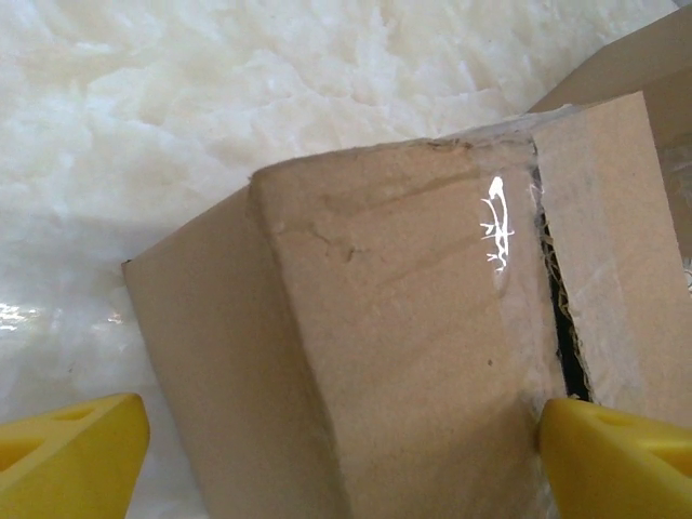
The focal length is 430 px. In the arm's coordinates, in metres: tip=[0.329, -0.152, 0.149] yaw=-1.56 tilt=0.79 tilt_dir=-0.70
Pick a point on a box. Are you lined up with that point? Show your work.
Box: pixel (363, 329)
Where the gripper would land if lowered vertically: (342, 418)
Error right in the picture ≈ -0.010 m (measured parallel to the ground, though from here the point appears right of the landing spot)
Error up in the picture ≈ 0.021 m
Picture right, in the arm's axes = (cos(yaw), sin(yaw)) = (cos(-1.56), sin(-1.56)) = (0.011, -1.000)
Picture up, in the arm's axes = (-sin(yaw), cos(yaw)) = (1.000, 0.011)
Move = error right × picture right + error up × picture up = -0.010 × (0.011, -1.000) + 0.021 × (1.000, 0.011) = (0.021, 0.010) m
Goal = tip + move = (0.329, -0.152) + (0.021, 0.010) = (0.350, -0.142) m
Distance to move = √(0.021² + 0.010²) = 0.023 m
Lined up (within 0.02 m)? 0.023 ≥ 0.02, so no
